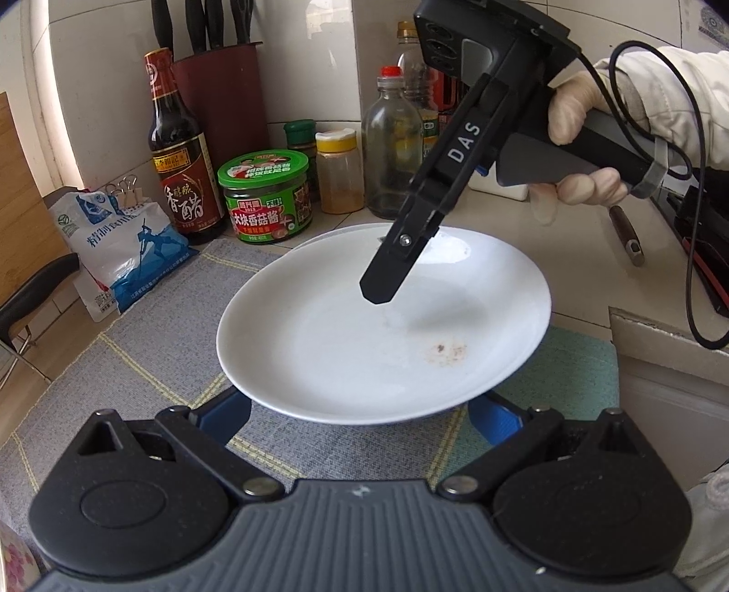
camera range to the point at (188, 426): 3.3 inches
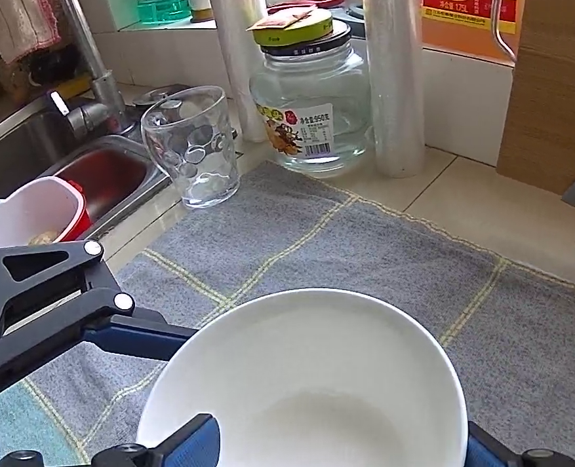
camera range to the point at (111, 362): 13.3 inches
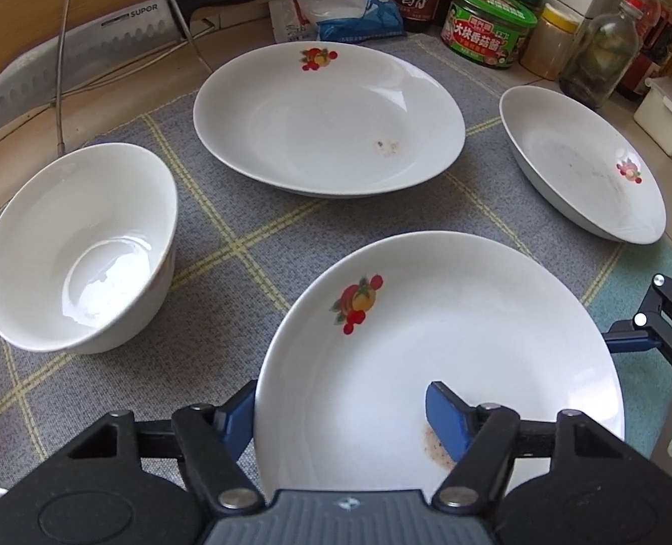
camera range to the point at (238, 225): 8.5 inches
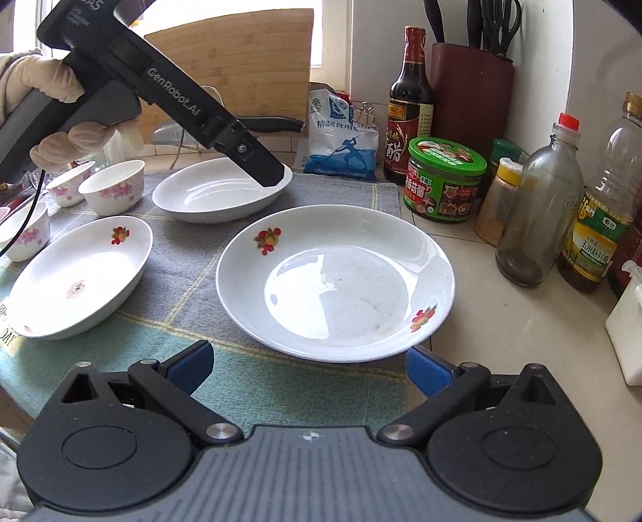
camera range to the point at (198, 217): 11.9 inches
